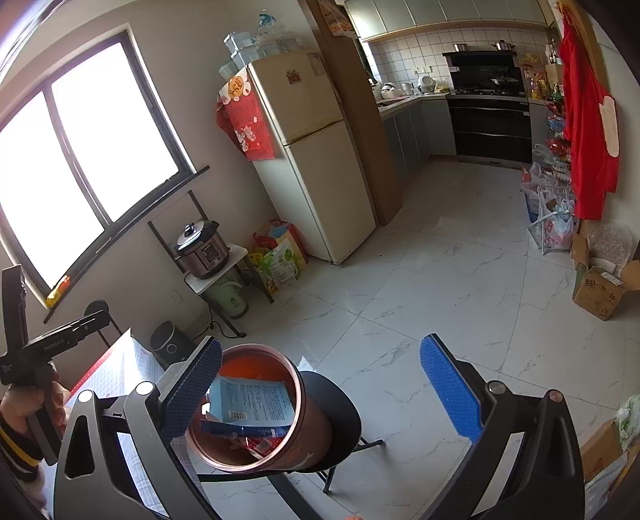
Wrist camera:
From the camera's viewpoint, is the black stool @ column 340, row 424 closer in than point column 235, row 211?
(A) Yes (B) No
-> A
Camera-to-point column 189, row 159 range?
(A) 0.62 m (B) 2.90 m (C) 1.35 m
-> C
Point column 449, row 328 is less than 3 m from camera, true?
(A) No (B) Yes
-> B
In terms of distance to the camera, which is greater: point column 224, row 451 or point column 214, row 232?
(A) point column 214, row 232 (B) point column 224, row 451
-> A
